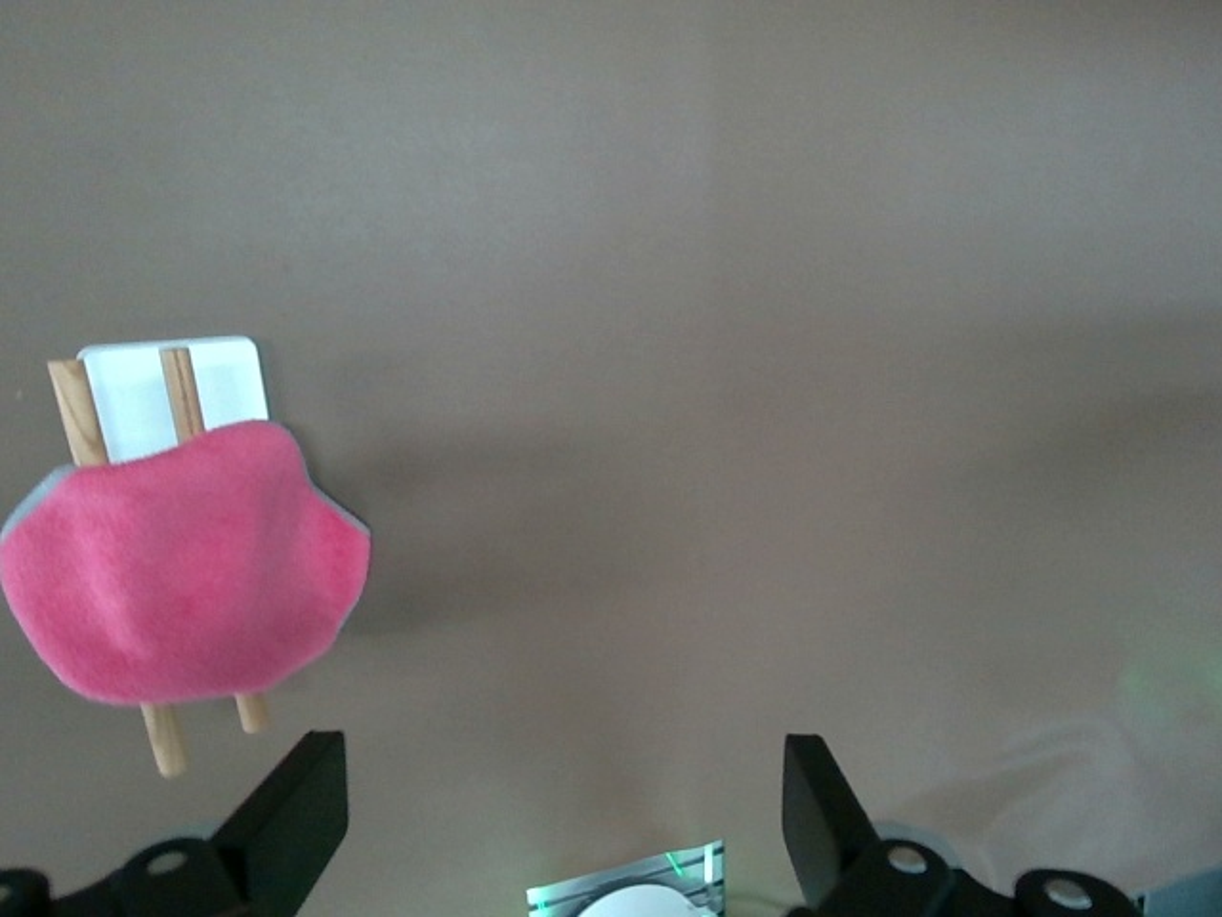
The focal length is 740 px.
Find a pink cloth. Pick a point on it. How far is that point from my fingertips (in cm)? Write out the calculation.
Where the fingertips would meet: at (570, 746), depth ≈ 16.4 cm
Pink cloth: at (193, 572), depth ≈ 40.4 cm
Ahead = object depth − fingertip depth = 40.4 − 16.4 = 24.0 cm
Right of the fingertips ≈ -22.2 cm
Down from the fingertips ≈ -0.4 cm
Total distance = √(ahead² + right² + down²) = √(24.0² + (-22.2)² + (-0.4)²) = 32.7 cm
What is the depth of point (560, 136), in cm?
53.3
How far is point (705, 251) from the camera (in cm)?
58.4
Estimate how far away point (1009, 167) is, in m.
0.65
